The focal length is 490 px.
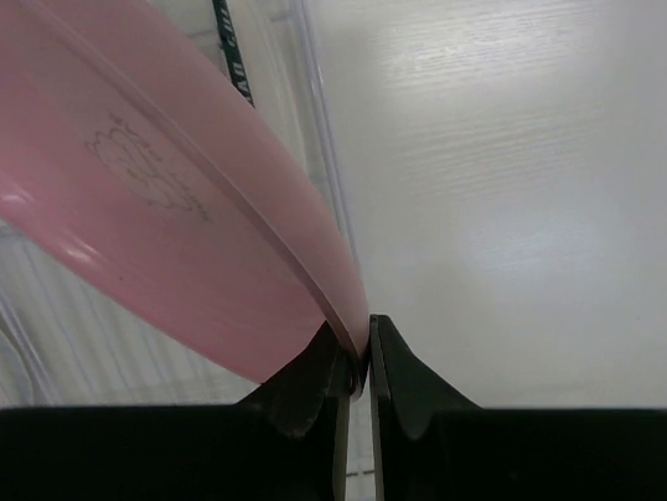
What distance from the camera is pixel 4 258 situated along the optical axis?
404 millimetres

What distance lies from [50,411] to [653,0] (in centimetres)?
40.5

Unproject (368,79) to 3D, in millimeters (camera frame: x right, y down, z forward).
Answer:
(25, -120, 341)

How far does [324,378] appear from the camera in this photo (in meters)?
0.094

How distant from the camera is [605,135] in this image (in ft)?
1.131

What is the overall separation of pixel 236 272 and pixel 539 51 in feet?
0.882

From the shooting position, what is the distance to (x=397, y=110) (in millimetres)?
347

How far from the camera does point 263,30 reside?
1.096 feet

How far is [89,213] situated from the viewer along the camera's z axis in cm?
19.8

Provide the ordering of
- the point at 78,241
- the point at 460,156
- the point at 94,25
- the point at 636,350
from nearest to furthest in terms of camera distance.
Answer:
the point at 94,25
the point at 78,241
the point at 460,156
the point at 636,350

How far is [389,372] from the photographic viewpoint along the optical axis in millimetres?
95

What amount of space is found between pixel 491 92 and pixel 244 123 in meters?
0.284

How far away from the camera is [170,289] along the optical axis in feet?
0.713

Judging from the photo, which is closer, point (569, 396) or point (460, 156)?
point (460, 156)

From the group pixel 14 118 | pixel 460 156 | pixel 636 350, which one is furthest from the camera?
pixel 636 350

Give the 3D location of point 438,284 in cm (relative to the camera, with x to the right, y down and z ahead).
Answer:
(8.6, 2.8, 39.4)

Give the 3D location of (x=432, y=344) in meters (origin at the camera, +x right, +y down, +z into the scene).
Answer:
(0.085, 0.080, 0.414)

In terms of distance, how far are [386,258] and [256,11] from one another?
0.200 m

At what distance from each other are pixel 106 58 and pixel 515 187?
331 mm

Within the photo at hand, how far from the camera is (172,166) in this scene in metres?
0.156

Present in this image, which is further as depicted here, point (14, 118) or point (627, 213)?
point (627, 213)

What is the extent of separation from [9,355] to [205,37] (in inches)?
12.10

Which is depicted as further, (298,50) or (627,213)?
(627,213)
